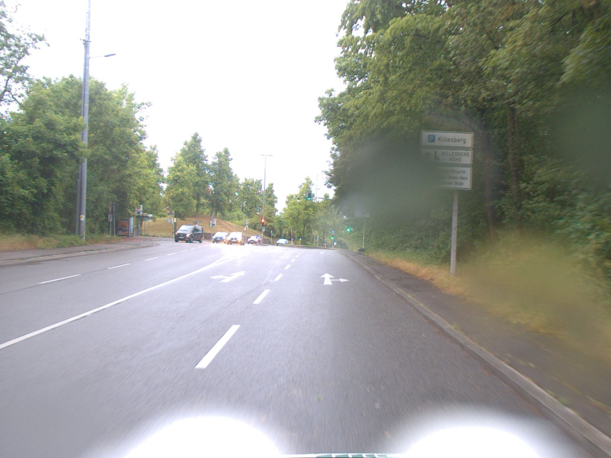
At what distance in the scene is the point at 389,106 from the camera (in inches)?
767

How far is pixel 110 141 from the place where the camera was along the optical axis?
4362cm

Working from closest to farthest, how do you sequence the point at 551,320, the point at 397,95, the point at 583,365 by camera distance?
1. the point at 583,365
2. the point at 551,320
3. the point at 397,95

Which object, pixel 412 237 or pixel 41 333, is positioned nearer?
pixel 41 333

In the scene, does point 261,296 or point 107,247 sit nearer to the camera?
point 261,296

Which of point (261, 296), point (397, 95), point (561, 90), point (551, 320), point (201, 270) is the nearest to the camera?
point (551, 320)

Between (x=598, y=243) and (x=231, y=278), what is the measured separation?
40.1 ft

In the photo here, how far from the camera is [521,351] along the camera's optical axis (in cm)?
728

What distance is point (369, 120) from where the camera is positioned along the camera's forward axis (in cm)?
1858

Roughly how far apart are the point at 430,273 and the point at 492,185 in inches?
147

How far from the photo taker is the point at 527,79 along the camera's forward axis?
492 inches

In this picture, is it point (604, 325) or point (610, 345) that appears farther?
point (604, 325)

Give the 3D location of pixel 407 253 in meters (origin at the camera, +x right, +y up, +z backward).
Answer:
(4.33, -0.99, -26.11)

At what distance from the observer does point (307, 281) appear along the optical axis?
1854cm

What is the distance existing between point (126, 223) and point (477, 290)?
59907 millimetres

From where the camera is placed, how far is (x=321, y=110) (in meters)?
22.3

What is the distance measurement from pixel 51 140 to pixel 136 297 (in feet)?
79.4

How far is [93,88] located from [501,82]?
34290 millimetres

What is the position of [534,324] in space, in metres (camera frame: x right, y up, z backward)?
(3.32, -1.33, -8.82)

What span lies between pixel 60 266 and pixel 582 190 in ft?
59.6

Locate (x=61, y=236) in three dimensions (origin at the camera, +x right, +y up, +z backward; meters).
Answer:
(-14.26, -0.40, -36.73)

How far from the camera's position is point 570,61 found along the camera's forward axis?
8.93 m

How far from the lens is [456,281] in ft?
49.0
